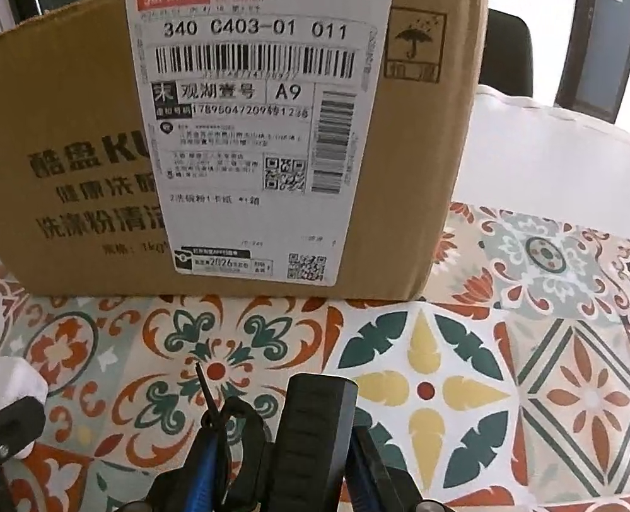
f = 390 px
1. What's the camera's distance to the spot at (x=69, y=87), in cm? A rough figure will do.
11
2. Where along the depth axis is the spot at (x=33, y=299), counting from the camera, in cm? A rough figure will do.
20
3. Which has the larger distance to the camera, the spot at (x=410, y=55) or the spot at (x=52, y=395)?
spot at (x=52, y=395)
